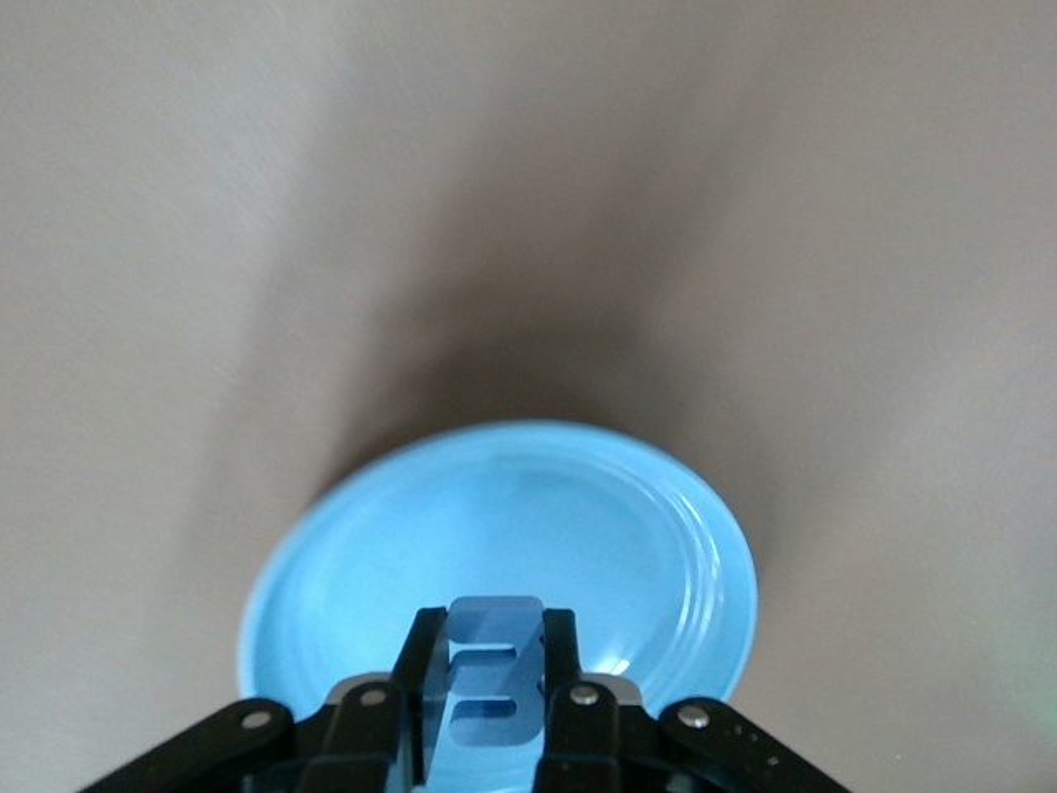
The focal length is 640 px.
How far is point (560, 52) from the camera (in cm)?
19.6
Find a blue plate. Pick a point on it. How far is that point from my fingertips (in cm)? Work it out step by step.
Where the fingertips would meet: at (493, 645), depth ≈ 16.4 cm
Blue plate: at (573, 516), depth ≈ 24.5 cm
Forward = object depth - fingertip depth = 24.5 - 16.4 = 8.1 cm
Right of the fingertips ≈ 2.6 cm
Down from the fingertips ≈ -1.9 cm
Straight-line distance = √(forward² + right² + down²) = √(8.1² + 2.6² + (-1.9)²) = 8.7 cm
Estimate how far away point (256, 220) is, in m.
0.197
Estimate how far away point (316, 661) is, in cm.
24.6
